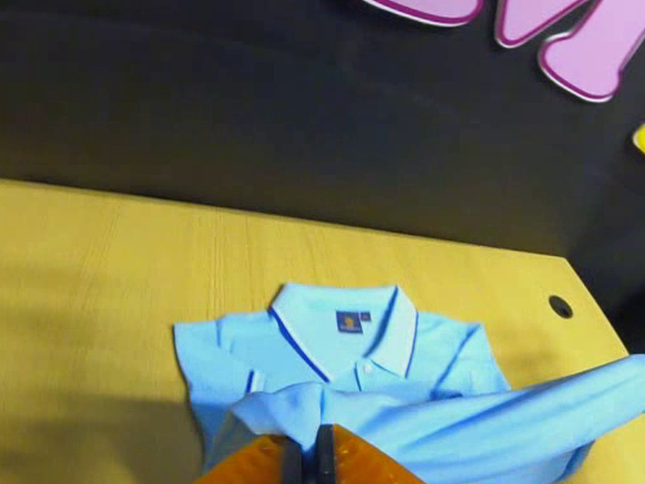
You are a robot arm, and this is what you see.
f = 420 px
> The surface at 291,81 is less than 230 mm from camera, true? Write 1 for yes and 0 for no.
0
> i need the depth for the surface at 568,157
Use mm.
443
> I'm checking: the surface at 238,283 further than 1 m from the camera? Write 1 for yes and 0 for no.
0
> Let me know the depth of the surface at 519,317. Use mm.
559
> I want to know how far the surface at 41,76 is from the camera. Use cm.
26
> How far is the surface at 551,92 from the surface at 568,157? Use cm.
13
